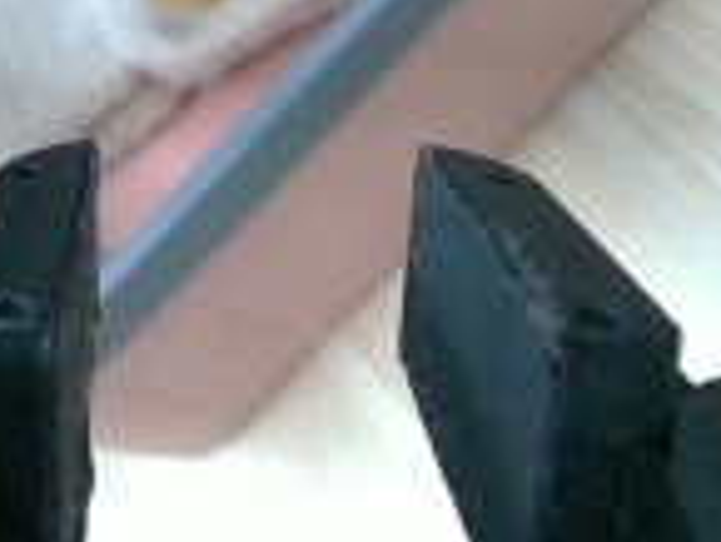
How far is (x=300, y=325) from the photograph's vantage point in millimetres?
234

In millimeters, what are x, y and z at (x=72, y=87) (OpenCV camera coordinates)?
(-68, -43, 247)

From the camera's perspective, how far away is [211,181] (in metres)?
0.166

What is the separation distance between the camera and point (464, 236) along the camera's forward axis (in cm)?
9.3

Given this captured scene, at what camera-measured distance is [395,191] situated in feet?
0.717

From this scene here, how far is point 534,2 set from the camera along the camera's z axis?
0.201 meters

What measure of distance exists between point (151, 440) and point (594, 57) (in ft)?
0.407

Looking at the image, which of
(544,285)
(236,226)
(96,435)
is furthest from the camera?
(96,435)

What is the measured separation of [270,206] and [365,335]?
7.1cm

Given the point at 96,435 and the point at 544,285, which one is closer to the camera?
the point at 544,285

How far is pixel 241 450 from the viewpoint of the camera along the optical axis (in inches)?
9.99

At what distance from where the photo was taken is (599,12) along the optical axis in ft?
0.737

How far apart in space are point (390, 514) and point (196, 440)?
4.4 centimetres

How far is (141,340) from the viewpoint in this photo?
186 mm

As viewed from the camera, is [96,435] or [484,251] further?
[96,435]

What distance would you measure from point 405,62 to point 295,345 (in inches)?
3.20

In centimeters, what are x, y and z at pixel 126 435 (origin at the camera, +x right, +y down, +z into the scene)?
(-4.6, 3.2, 21.3)

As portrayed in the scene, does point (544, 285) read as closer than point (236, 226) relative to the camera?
Yes

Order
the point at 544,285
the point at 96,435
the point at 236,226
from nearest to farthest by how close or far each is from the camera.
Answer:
the point at 544,285
the point at 236,226
the point at 96,435

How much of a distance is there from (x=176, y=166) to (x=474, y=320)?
190 millimetres

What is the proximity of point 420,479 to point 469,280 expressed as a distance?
0.500 feet

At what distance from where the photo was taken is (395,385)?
9.64 inches

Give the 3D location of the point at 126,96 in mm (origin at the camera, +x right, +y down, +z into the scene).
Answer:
(-56, -42, 254)
